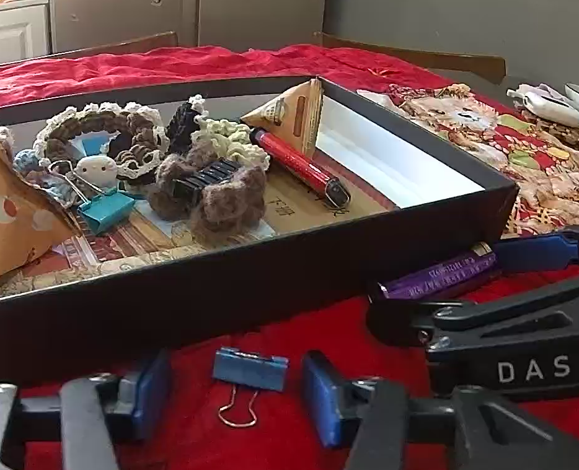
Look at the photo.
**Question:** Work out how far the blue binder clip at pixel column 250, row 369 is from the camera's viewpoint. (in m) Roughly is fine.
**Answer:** 0.16

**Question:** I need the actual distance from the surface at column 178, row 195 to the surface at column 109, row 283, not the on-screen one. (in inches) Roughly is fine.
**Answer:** 4

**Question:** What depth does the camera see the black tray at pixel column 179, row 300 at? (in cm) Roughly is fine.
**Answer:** 15

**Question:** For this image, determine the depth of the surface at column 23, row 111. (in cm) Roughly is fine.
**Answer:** 28

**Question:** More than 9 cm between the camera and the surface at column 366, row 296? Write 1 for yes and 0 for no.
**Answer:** 1

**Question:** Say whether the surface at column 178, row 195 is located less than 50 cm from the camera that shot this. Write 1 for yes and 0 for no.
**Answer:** 1

